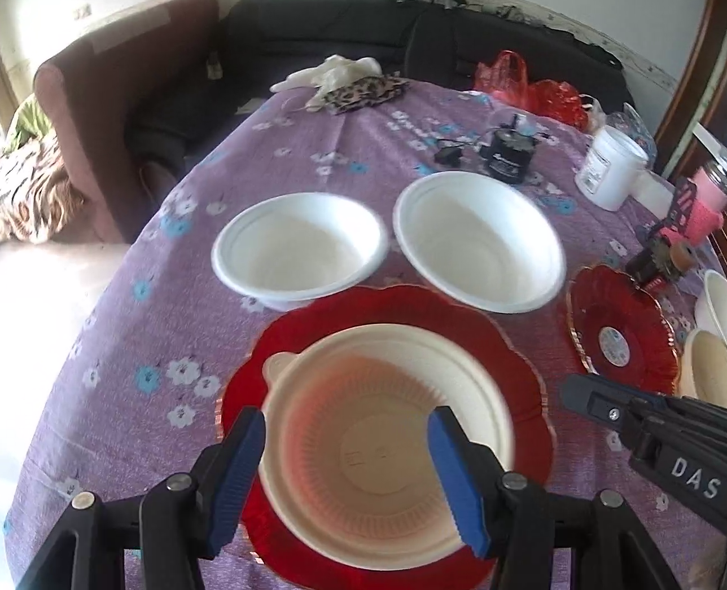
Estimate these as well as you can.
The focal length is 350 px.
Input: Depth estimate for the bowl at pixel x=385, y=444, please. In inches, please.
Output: 8.3 in.
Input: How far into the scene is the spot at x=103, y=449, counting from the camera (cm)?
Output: 18.1 cm.
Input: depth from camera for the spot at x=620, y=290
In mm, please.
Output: 297 mm.
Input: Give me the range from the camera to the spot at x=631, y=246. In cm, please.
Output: 36.3 cm.
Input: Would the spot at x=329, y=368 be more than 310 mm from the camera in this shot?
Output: No.
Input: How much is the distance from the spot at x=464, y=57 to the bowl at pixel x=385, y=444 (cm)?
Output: 140.3 cm.
